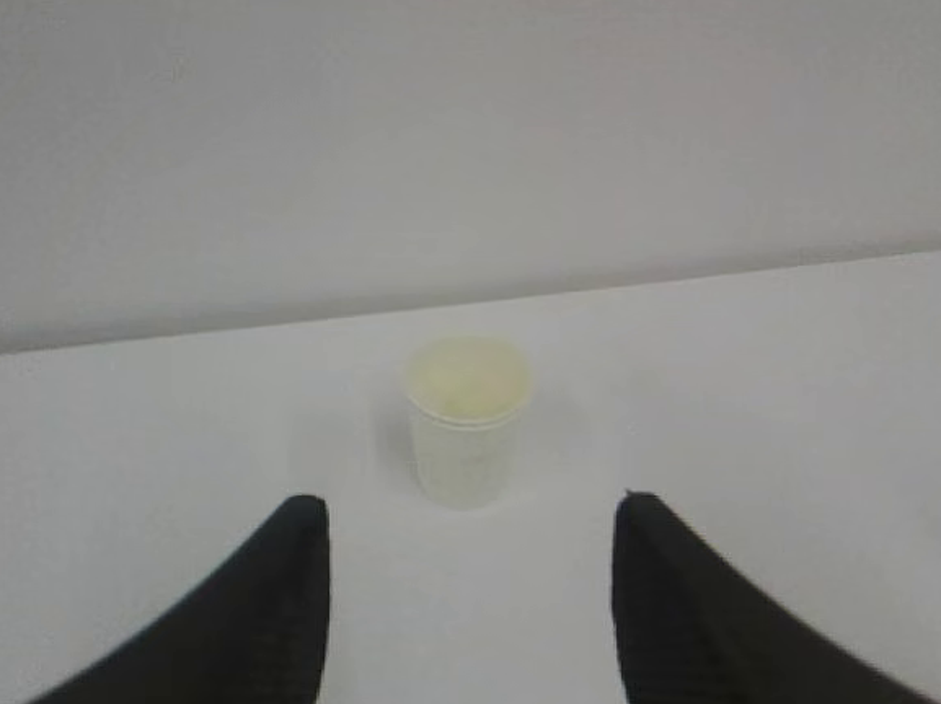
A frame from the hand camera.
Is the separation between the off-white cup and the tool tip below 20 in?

Yep

